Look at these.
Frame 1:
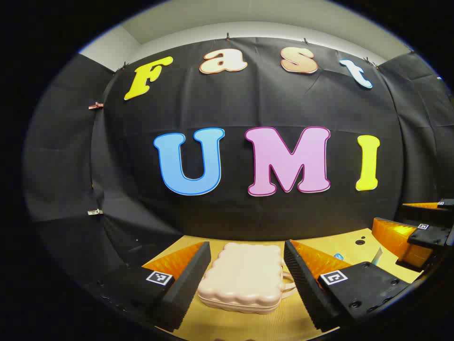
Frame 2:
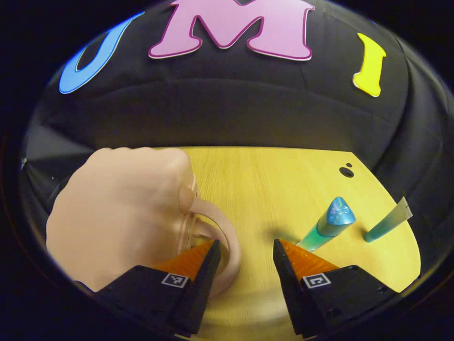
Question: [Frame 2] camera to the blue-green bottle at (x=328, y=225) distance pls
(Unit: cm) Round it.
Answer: Around 12cm.

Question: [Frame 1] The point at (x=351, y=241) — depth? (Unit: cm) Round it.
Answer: 48cm or so.

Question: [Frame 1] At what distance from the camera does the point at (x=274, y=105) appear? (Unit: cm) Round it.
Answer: I'd say 57cm.

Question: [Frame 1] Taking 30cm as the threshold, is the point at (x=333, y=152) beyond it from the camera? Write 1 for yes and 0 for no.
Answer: 1

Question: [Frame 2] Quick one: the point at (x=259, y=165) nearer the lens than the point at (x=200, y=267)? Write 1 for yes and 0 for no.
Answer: 0

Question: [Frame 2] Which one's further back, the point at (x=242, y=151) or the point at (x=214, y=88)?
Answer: The farther one is the point at (x=242, y=151).

